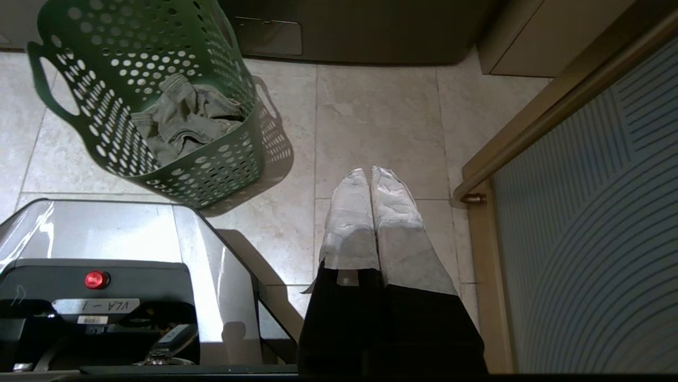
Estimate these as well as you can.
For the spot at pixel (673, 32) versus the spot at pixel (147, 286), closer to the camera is the spot at pixel (673, 32).
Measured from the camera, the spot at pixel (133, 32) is 0.685 metres away.
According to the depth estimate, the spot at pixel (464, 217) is 0.816 metres from the camera.
